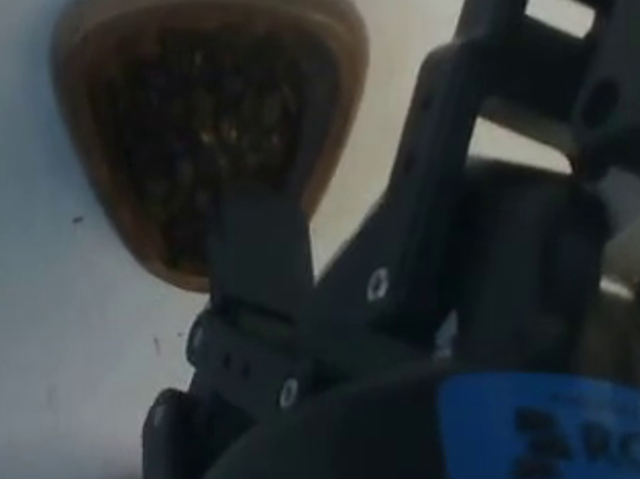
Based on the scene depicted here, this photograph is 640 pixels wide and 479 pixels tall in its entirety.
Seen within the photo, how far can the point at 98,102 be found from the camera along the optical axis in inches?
11.59

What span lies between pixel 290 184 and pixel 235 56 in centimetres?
3.7

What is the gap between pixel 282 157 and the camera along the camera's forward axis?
1.040ft

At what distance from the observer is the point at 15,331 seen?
358 mm

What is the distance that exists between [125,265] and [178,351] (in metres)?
0.04

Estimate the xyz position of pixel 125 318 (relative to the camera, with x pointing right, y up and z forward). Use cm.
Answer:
(-5.7, -2.3, 36.0)

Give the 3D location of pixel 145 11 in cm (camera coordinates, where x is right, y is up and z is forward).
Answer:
(-3.9, 5.1, 27.5)

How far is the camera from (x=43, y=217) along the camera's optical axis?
0.34 meters

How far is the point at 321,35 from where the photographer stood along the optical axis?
0.950ft

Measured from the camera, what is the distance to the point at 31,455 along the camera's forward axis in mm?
387

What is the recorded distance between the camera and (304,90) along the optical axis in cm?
30.8

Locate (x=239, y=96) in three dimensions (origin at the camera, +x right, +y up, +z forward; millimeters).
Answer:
(-20, 36, 310)

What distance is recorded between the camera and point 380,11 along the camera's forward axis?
0.31 m

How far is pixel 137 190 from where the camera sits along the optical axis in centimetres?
31.6
